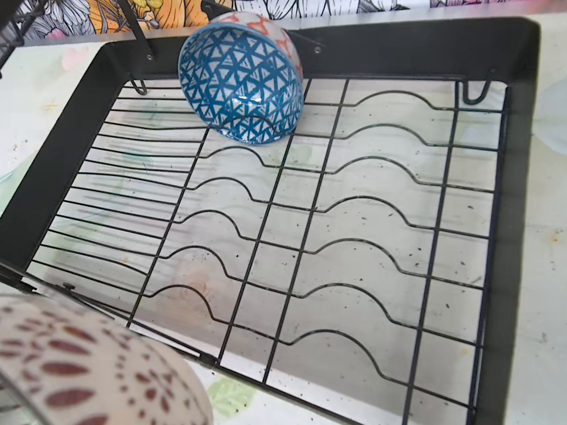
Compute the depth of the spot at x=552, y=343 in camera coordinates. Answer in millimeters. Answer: About 252 mm.
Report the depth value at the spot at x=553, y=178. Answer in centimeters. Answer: About 30.8 cm.
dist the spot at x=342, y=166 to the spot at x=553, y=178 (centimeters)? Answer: About 15.2 cm.
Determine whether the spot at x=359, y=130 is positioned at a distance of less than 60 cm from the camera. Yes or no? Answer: Yes.
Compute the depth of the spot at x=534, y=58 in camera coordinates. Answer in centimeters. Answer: About 27.9 cm.
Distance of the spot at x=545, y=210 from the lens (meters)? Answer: About 0.296 m.
